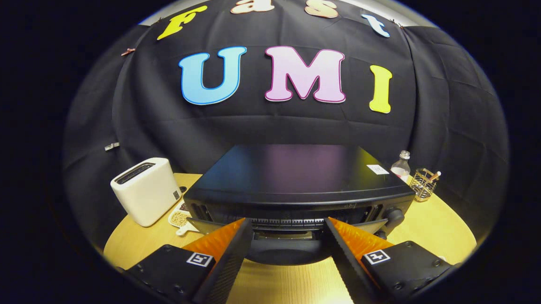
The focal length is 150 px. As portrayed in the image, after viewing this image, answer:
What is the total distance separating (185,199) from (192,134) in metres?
0.59

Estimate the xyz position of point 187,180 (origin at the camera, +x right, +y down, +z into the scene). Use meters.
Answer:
(-0.377, 0.139, 0.611)

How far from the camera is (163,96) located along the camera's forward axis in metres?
0.60

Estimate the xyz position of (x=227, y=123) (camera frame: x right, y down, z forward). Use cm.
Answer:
(-19.7, -15.1, 67.0)

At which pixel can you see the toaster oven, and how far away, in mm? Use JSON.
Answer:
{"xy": [300, 186], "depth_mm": 194}

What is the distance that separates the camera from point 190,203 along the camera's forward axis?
0.18 m

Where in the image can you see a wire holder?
[423, 184]

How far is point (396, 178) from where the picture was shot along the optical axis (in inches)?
7.37

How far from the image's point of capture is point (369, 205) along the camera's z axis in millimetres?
155

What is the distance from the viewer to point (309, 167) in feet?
0.81

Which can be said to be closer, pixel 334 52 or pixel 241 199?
pixel 241 199

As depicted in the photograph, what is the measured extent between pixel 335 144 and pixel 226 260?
2.407ft

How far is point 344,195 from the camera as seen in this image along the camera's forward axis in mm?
168

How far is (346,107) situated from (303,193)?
640 millimetres

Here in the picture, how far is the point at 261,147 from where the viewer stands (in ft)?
1.15

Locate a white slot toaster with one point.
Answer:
[144, 189]

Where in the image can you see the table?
(271, 290)

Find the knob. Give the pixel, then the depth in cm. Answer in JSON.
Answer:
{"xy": [395, 215], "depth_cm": 14.8}

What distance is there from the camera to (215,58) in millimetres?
561

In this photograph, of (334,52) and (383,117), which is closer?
(334,52)

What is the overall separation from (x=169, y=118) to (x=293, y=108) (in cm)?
61.0

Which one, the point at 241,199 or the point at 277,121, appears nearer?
the point at 241,199

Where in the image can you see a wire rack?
(288,222)
